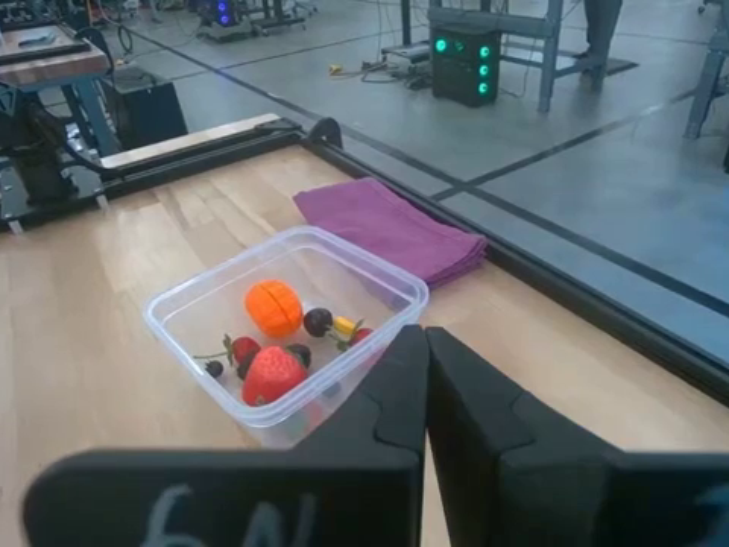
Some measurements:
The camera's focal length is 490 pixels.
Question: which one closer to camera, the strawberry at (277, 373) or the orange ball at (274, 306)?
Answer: For the strawberry at (277, 373) versus the orange ball at (274, 306), closer to the camera is the strawberry.

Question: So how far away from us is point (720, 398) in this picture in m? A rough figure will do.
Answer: The camera is separated from point (720, 398) by 0.34 meters.

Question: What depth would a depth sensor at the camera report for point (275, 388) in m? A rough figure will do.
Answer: Looking through the camera, point (275, 388) is about 0.35 meters away.

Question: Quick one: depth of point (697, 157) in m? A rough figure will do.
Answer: From the lens, point (697, 157) is about 2.55 meters away.

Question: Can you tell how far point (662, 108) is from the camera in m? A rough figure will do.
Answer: From where the picture was taken, point (662, 108) is about 3.13 meters away.

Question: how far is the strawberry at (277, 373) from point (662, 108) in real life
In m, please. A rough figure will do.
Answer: The strawberry at (277, 373) lies at a distance from point (662, 108) of about 3.63 meters.

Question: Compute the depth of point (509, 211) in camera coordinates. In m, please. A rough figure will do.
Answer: The distance between the lens and point (509, 211) is 2.26 meters.

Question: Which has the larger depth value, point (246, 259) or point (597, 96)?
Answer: Checking point (246, 259) against point (597, 96), the farther from the camera turns out to be point (597, 96).

